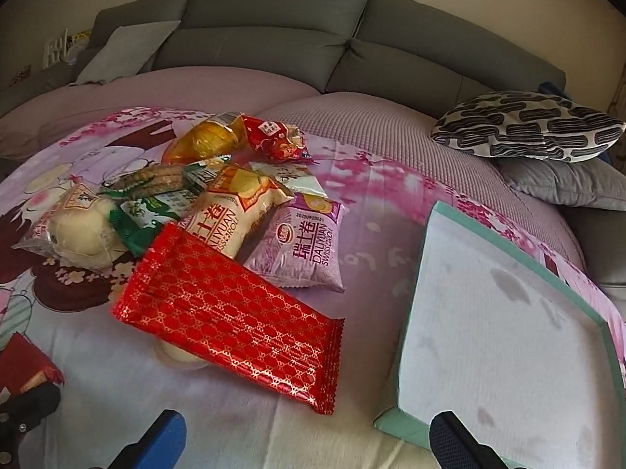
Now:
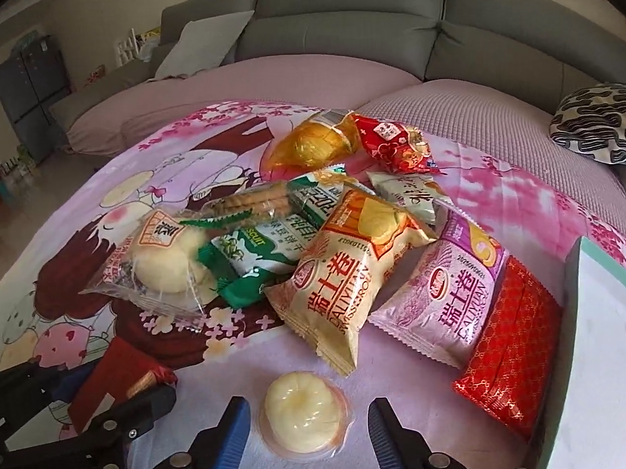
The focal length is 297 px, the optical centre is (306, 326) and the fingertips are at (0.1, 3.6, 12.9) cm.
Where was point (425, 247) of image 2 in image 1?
[277, 209]
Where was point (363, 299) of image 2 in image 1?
[231, 236]
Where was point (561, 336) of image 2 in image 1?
[414, 274]
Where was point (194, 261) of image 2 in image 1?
[106, 222]
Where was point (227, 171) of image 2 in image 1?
[135, 163]
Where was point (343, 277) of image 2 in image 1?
[215, 220]
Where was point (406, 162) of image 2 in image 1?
[281, 151]
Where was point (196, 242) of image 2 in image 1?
[109, 207]
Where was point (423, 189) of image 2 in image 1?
[294, 172]
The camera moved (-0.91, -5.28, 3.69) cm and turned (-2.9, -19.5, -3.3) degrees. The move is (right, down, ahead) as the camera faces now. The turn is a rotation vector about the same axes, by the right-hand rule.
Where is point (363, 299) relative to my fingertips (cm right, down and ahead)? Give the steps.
In image 1: (231, 236)
Lens distortion: small
With the camera's turn undone = (231, 236) rotated by (2.9, 19.5, 3.3) degrees = (339, 220)
Disparity in y = 220 - 299 = -79 px
Pixels from centre = 220 - 326 = -106 px
Depth = (focal length * move down - pixels from centre * move ahead) / disparity = (297 * (-5.28) - (-106) * 3.69) / (-79) = (-1568.16 - (-391.14)) / (-79) = -1177.02 / (-79) = 14.9 cm
Right of the camera = (x - centre x) * depth / focal length = (363 - 306) * 14.9 / 297 = 2.9 cm
Down from the camera = (y - centre y) * depth / focal length = (299 - 326) * 14.9 / 297 = -1.4 cm
From the fingertips = (right, down, depth) - fingertips = (2.9, -1.4, 14.9) - (0.1, 3.6, 12.9) = (2.8, -5.0, 2.0) cm
Would the fingertips close on that exact spot? no
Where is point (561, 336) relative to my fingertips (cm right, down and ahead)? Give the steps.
In image 1: (414, 274)
Lens distortion: too large to triangulate
Depth by eye ≈ 13.8 cm
Right of the camera ≈ 16.4 cm
Down from the camera ≈ 0.7 cm
From the fingertips = (right, down, depth) - fingertips = (16.4, 0.7, 13.8) - (0.1, 3.6, 12.9) = (16.3, -2.9, 0.9) cm
Would the fingertips close on that exact spot? no
